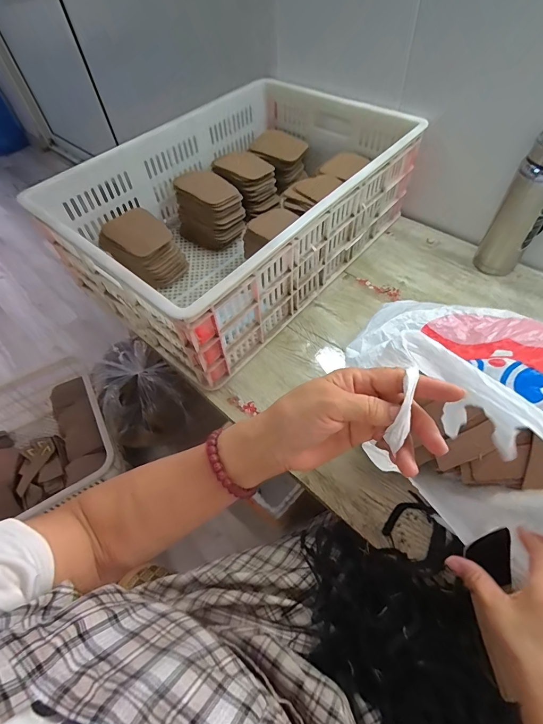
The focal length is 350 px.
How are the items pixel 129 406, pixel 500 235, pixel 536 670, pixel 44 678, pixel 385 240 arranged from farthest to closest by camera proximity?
pixel 129 406 > pixel 385 240 > pixel 500 235 > pixel 536 670 > pixel 44 678

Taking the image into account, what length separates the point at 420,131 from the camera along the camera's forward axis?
0.631 m

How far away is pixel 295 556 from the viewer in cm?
43.9

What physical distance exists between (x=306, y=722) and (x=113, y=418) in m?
0.758

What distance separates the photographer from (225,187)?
721 mm

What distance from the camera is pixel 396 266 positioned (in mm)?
695

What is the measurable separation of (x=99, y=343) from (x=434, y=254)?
1235 mm

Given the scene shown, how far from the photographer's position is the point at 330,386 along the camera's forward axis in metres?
0.256

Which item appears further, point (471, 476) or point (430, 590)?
point (471, 476)

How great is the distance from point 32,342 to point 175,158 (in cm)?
118.4

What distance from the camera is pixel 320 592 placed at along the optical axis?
1.278ft

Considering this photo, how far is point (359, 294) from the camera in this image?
66.5 centimetres

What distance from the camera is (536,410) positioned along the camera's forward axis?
0.955ft

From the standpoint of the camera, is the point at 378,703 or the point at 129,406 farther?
the point at 129,406

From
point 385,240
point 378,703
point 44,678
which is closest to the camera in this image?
point 44,678

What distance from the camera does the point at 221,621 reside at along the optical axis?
37.9cm

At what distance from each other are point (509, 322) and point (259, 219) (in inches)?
17.72

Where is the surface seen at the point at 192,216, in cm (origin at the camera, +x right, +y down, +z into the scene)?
(-17.0, -31.2, 74.2)

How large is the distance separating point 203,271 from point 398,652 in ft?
2.197

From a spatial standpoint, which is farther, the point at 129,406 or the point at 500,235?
the point at 129,406

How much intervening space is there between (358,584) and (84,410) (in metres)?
0.955

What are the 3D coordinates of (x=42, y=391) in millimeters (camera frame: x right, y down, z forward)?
(-753, 97, 1142)

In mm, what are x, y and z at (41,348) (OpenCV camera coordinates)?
(-978, -55, 1474)
